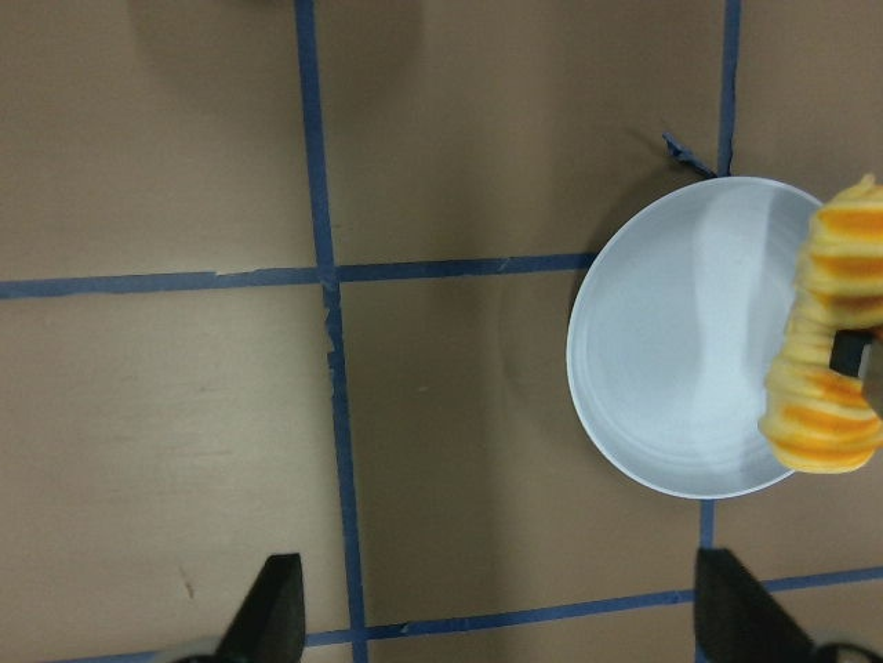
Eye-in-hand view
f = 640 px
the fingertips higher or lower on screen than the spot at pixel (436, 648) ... higher
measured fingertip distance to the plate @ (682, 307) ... 28.7 centimeters
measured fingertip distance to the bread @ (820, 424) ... 22.1 centimeters
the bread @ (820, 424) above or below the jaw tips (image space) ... above
